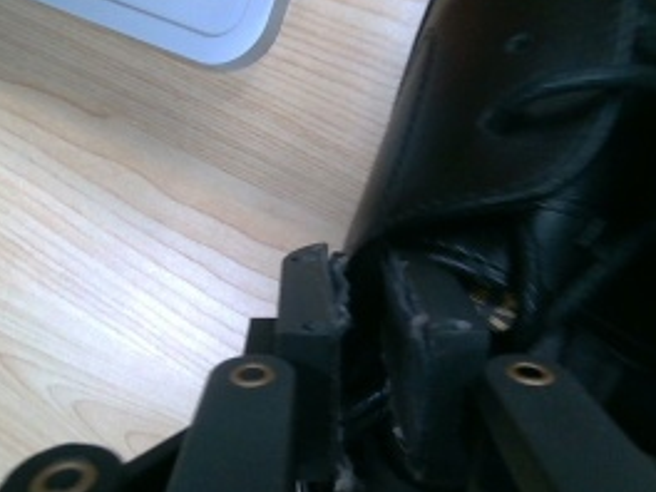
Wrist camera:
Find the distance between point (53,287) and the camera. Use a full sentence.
The z-distance from the camera to point (53,287) is 0.238 metres.
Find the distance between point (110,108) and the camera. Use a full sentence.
The z-distance from the camera to point (110,108) is 0.219 metres.
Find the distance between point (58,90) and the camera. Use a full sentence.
The z-distance from the camera to point (58,90) is 0.224 metres.
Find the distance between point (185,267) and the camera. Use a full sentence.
The z-distance from the camera to point (185,267) is 0.220 metres.
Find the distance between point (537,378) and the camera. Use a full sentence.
The z-distance from the camera to point (537,378) is 0.073 metres.
